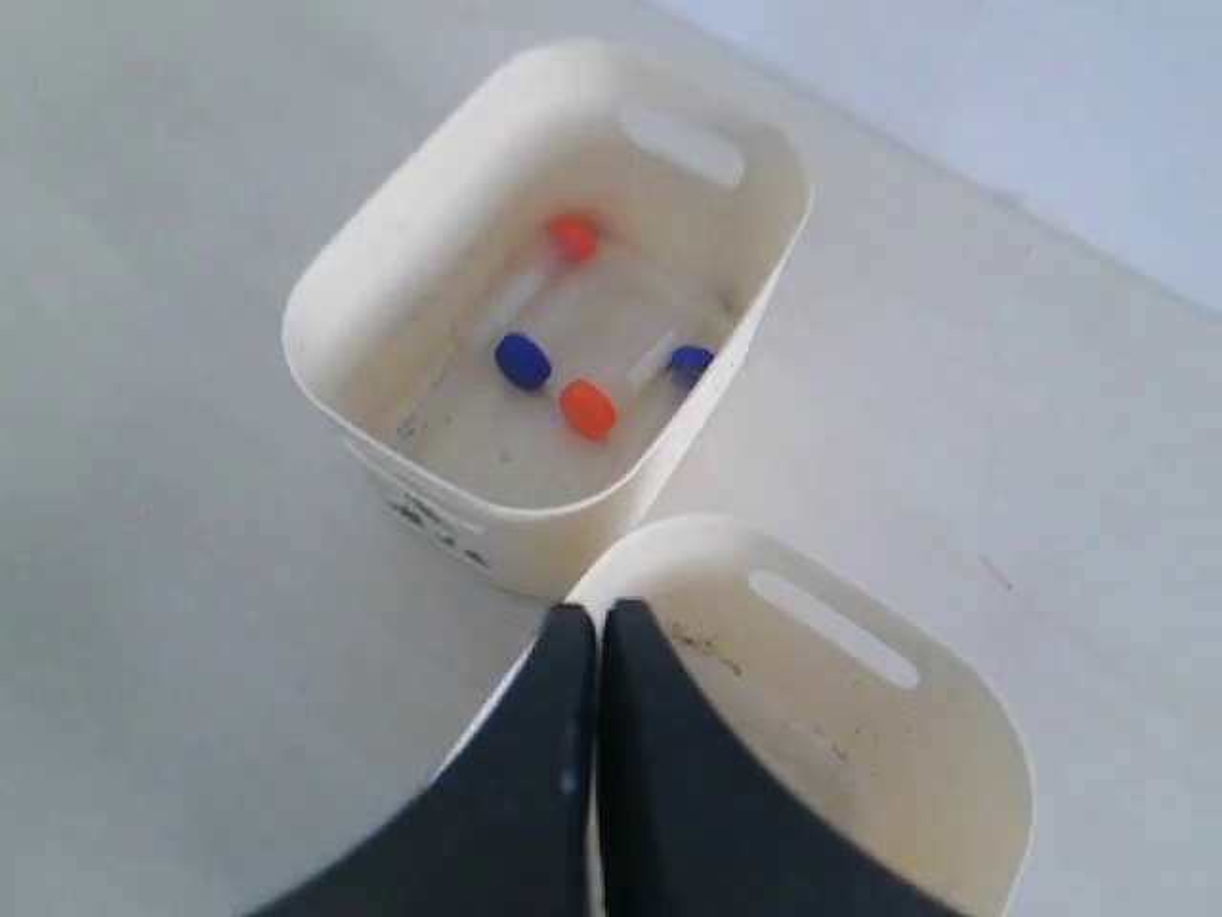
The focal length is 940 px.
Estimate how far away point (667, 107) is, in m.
0.489
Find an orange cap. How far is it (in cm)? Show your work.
Location: (592, 415)
Edge pixels: (566, 386), (610, 431)
Size in the image = sqrt((610 - 566)^2 + (431 - 386)^2) = 63 px
True size: about 3.6 cm
Distance from the camera = focal length * true size / size in the image = 940 * 3.6 / 63 = 53.7 cm
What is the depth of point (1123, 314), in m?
0.603
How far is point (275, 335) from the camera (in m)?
0.583
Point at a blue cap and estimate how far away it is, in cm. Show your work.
Location: (524, 363)
Edge pixels: (501, 340), (544, 383)
Size in the image = sqrt((544 - 501)^2 + (383 - 340)^2) = 61 px
True size: about 3.6 cm
Distance from the camera = focal length * true size / size in the image = 940 * 3.6 / 61 = 55.5 cm
